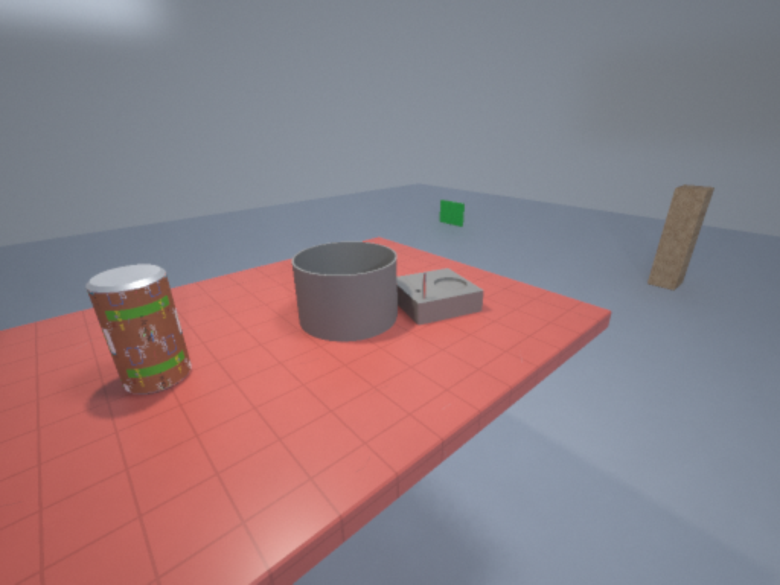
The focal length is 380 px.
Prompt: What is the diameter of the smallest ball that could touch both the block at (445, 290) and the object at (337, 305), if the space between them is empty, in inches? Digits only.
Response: 0.3

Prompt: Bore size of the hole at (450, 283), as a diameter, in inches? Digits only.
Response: 1.9

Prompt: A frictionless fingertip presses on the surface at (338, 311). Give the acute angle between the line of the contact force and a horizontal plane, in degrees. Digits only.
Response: 0

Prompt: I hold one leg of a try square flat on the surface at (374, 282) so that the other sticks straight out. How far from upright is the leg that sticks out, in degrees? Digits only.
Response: 90

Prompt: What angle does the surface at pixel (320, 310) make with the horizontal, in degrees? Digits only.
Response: 90

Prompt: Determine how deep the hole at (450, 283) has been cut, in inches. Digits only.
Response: 0.2

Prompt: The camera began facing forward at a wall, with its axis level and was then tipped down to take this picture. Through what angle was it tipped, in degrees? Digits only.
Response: 24

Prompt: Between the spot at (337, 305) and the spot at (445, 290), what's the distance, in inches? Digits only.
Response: 6.5

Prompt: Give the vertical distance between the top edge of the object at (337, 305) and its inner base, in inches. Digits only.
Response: 3.4

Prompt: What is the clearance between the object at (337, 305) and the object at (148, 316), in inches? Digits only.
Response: 5.4

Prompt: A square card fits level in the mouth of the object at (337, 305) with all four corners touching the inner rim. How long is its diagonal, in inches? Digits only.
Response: 5.3

